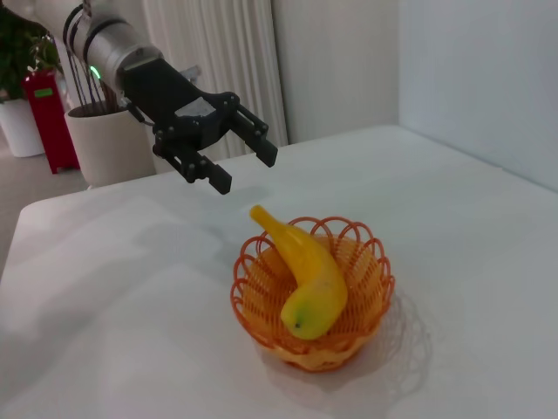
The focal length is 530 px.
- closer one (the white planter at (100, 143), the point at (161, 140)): the point at (161, 140)
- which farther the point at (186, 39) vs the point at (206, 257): the point at (186, 39)
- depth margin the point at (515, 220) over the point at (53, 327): 8 cm
